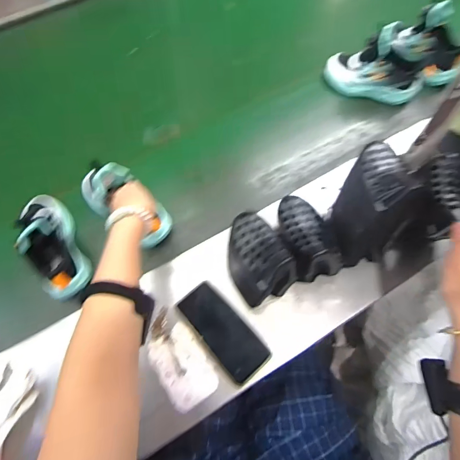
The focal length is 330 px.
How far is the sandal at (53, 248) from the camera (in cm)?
54.0
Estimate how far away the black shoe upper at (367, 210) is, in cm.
51.5
